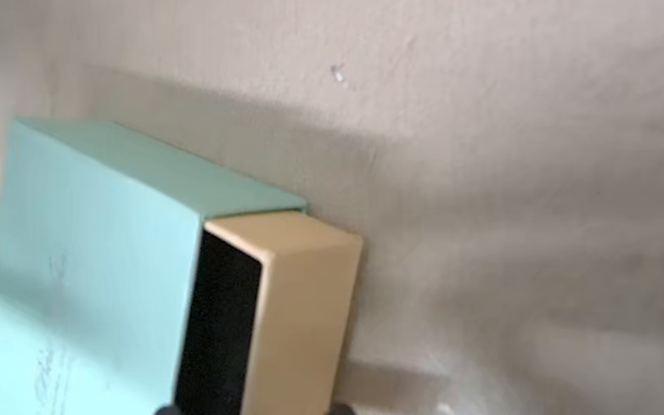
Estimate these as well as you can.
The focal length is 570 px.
The camera depth at the spot at pixel x=451, y=389 is 126 millimeters.
The camera depth at the spot at pixel x=289, y=333 is 119 millimeters.
Along the camera's viewing axis, the spot at pixel x=264, y=179 is 151 millimeters out.
In this image, the depth of the spot at pixel x=527, y=148 is roughly 114 millimeters.
